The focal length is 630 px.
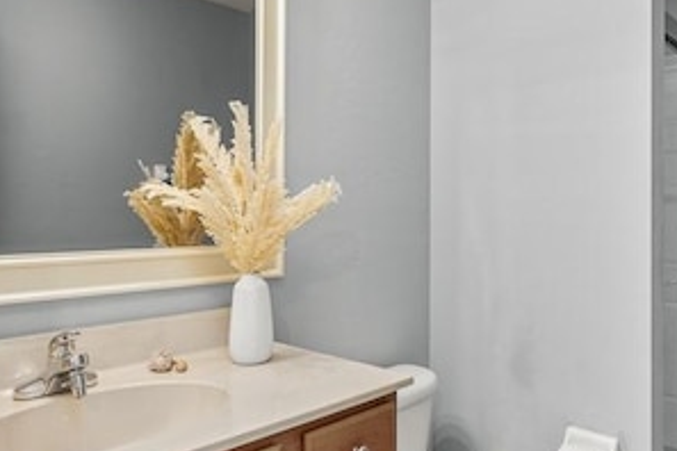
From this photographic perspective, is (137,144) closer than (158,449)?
No

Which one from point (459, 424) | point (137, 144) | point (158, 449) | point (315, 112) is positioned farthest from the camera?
point (459, 424)

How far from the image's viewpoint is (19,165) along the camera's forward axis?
4.50ft

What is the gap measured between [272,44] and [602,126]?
3.26ft

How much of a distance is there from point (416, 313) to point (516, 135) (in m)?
0.71

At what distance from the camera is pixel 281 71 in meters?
1.76

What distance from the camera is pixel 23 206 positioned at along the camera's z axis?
1.37 meters

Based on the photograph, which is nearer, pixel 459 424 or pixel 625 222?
pixel 625 222

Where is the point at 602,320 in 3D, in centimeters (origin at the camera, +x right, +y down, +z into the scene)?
(79, 28, 183)

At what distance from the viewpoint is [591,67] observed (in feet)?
6.00

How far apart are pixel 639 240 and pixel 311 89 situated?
3.42 ft

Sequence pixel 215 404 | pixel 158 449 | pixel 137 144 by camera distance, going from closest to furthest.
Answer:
pixel 158 449 < pixel 215 404 < pixel 137 144

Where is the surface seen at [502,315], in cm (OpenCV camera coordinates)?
(56, 30, 208)

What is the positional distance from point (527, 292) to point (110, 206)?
4.20 ft

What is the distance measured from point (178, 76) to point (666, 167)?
61.0 inches

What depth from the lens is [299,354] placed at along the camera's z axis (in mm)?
1618

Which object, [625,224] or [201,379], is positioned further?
[625,224]

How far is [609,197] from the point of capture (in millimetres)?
1806

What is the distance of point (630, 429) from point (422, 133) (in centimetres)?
116

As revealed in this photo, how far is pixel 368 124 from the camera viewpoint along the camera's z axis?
6.73 feet

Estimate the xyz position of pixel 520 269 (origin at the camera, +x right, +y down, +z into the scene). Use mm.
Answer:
(605, 143, 2034)

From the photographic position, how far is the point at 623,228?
1.77m

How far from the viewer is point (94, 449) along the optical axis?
1.29 meters
